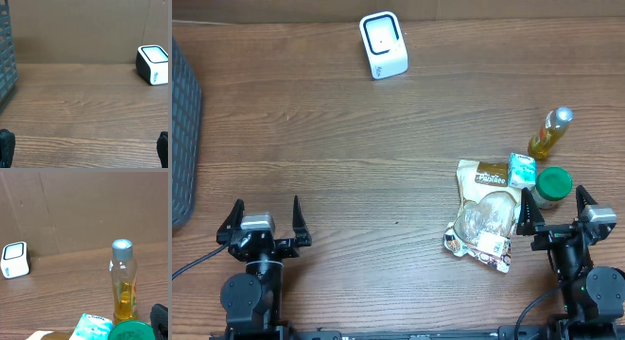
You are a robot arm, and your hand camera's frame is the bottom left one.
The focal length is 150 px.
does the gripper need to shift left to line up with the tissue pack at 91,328 No
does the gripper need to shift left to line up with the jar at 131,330 No
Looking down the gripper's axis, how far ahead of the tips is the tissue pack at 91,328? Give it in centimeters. About 8.8 centimeters
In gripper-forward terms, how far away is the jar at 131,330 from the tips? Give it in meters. About 0.062 meters
